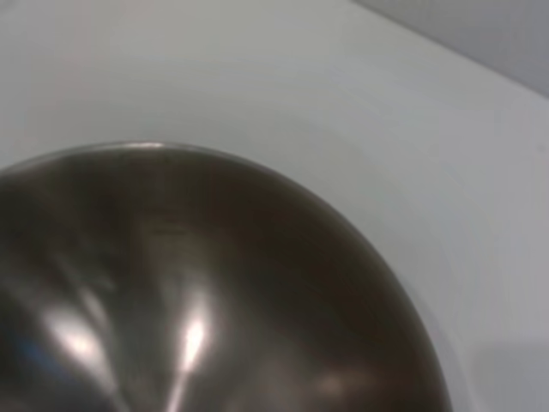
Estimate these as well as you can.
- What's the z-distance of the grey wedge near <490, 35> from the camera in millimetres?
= 318
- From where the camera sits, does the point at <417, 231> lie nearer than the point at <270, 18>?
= yes
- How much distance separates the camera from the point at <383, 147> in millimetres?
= 291
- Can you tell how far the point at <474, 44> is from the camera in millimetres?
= 327
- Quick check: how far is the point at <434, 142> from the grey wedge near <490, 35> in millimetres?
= 82
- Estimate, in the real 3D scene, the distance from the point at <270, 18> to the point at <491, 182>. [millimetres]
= 173
